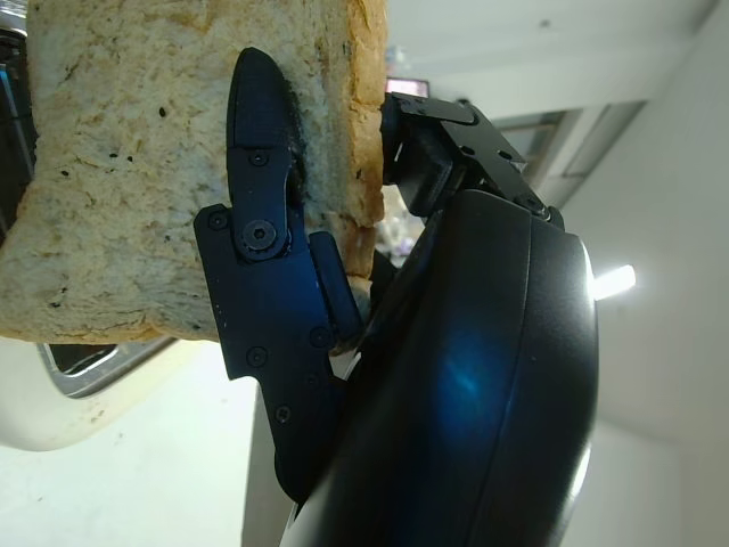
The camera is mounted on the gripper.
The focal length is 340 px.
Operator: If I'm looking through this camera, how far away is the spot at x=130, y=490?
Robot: Approximately 34.4cm
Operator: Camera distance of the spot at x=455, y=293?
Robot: Approximately 6.1cm
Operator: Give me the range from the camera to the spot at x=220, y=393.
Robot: Approximately 50.5cm
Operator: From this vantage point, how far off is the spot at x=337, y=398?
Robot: Approximately 7.2cm
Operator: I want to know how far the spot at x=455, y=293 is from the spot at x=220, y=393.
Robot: Approximately 52.5cm
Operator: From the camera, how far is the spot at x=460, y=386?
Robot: Approximately 5.5cm
